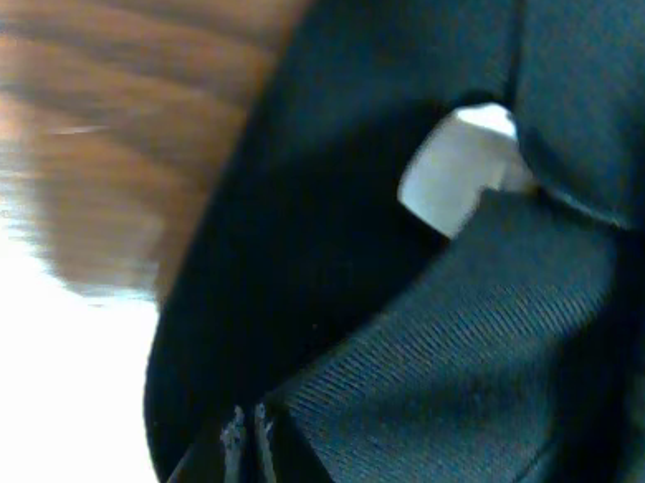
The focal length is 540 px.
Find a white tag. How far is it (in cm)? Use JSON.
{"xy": [468, 161], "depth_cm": 11.9}
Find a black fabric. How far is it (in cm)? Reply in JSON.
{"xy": [508, 379], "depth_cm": 12.9}
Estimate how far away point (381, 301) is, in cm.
12.4
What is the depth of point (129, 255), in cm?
11.8
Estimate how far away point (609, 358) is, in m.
0.135
